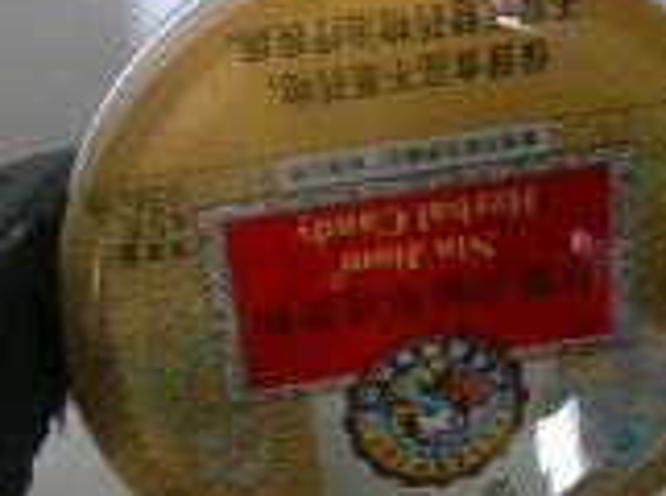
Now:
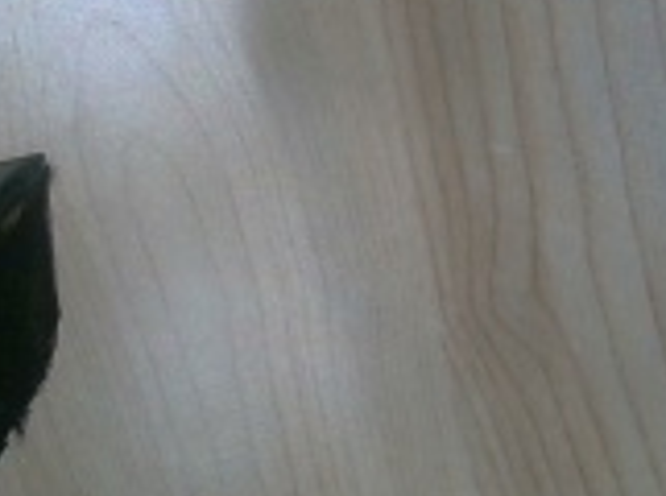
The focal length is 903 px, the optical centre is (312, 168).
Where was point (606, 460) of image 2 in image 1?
out of view
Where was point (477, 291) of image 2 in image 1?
out of view
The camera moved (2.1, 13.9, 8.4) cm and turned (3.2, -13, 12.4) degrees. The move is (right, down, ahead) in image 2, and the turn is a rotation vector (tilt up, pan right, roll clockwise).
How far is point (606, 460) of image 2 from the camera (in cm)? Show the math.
Match in image 1: out of view, so can't triangulate
Estimated depth ≈ 17.6 cm
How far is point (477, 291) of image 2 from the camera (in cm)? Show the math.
Match in image 1: out of view, so can't triangulate
Estimated depth ≈ 16.5 cm
